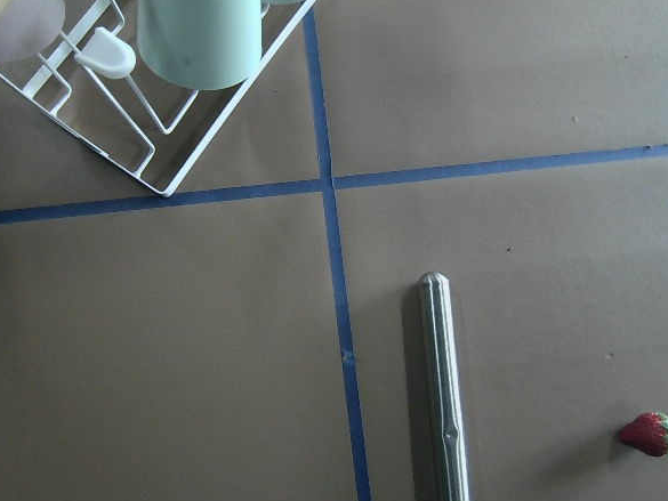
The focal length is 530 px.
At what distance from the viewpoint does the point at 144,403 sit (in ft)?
1.272

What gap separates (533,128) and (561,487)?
0.921 feet

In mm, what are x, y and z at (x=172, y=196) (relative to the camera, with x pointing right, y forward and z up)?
(-122, 403, 41)

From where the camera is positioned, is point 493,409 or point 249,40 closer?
point 249,40

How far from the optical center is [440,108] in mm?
424

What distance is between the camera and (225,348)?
1.297ft

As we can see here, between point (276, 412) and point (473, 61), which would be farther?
point (473, 61)

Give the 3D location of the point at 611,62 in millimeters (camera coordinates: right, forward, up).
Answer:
(228, 438, 155)

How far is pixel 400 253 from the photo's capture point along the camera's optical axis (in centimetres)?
41.1

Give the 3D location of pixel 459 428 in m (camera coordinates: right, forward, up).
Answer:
(0.091, 0.385, -0.130)

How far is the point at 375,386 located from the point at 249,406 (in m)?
0.095

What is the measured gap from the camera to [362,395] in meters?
0.399

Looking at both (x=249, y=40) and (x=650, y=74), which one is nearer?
(x=249, y=40)

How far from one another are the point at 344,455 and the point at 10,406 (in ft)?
0.803

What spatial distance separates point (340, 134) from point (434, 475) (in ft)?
0.885

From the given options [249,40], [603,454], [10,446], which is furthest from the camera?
[603,454]

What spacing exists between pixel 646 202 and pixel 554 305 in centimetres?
11.5

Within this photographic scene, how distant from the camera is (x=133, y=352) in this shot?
0.391 m

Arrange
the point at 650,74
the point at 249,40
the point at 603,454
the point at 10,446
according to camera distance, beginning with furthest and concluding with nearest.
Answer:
the point at 650,74
the point at 603,454
the point at 10,446
the point at 249,40

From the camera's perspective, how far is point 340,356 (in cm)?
40.1

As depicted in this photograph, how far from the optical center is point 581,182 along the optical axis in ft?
1.399

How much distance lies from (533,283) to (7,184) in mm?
408

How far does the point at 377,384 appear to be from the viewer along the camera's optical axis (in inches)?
15.76
